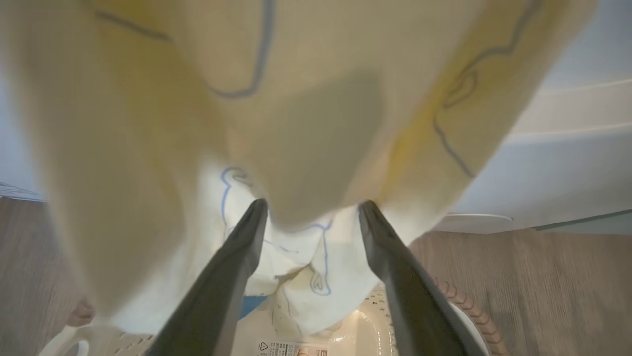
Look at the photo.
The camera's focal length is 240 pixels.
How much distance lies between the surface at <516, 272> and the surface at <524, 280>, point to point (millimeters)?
About 17mm.

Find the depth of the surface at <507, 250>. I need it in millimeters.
About 379mm.

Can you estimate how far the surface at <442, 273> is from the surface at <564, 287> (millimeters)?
About 231mm.

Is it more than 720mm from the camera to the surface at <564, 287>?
No.

